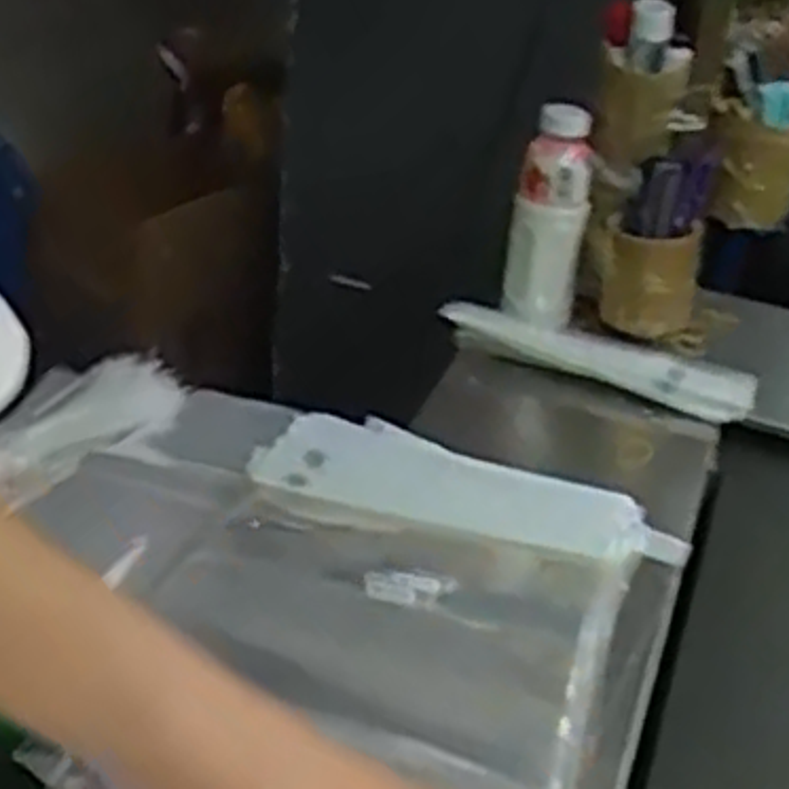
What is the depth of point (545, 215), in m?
1.076
